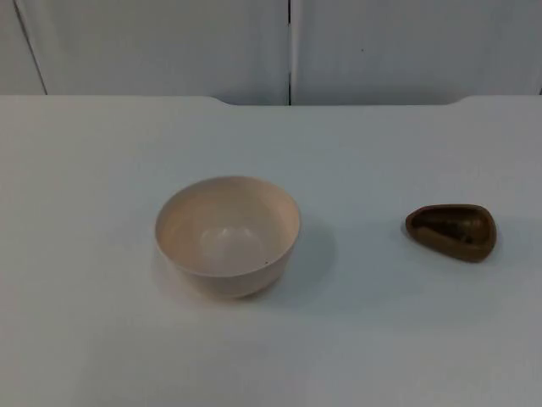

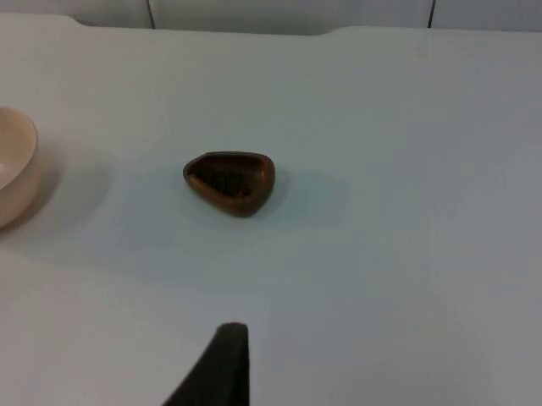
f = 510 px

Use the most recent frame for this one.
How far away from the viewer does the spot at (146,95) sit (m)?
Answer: 0.649 m
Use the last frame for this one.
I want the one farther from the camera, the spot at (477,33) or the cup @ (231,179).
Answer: The spot at (477,33)
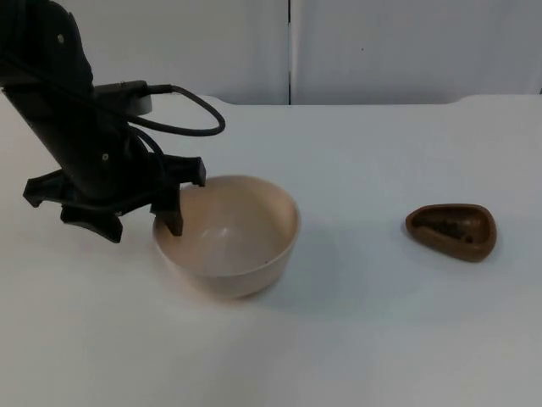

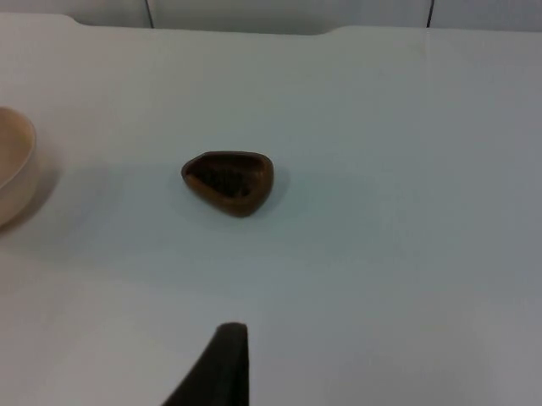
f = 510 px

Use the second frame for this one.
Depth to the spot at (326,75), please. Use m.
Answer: 0.659 m
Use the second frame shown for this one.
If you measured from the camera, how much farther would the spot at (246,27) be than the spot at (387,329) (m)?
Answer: 0.336 m
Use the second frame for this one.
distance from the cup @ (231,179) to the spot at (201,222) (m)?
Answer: 0.054 m
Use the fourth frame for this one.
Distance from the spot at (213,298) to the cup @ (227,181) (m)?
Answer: 0.132 m
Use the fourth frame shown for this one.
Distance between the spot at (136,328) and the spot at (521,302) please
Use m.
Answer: 0.322 m
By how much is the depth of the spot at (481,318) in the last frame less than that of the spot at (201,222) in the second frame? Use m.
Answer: 0.083 m
